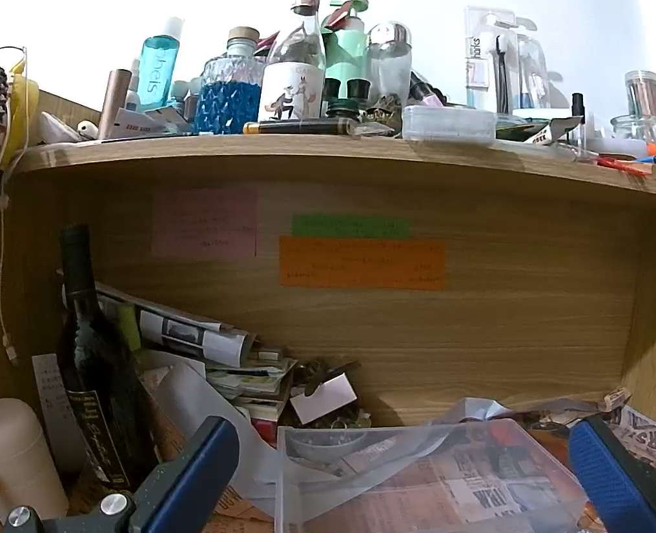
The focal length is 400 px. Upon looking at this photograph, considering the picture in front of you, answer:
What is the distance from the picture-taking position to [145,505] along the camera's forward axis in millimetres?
67

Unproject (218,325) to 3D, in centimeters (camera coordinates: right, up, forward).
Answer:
(-10.6, -5.4, 36.6)

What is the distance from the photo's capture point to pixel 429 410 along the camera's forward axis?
1.665ft

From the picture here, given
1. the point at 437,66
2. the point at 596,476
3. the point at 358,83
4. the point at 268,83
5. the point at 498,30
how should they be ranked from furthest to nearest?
the point at 437,66 > the point at 498,30 > the point at 358,83 > the point at 268,83 > the point at 596,476

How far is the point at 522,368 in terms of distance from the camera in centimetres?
49.5

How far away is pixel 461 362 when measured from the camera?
1.633 ft

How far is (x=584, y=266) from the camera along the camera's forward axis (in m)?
0.472

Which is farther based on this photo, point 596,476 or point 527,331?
point 527,331

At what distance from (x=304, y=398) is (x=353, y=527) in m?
0.161

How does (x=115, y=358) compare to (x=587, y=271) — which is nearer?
(x=115, y=358)

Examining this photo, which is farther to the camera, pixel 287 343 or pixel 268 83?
pixel 287 343

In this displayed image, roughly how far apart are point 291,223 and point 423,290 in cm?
18.5

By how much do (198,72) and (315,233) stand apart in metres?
0.281

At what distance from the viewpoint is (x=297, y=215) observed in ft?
1.583

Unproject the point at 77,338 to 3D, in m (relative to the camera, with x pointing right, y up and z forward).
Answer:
(-0.211, -0.051, 0.276)

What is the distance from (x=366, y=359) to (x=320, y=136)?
32.4 centimetres

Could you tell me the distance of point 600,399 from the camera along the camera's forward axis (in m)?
0.493

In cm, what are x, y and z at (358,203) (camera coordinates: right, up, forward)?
(3.6, 7.7, 47.8)

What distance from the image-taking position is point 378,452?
1.327 ft

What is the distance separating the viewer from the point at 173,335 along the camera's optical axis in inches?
14.56

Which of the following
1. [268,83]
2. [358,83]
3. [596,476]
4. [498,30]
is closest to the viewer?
[596,476]

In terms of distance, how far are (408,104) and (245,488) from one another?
0.419 m

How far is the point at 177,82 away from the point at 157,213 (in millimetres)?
167
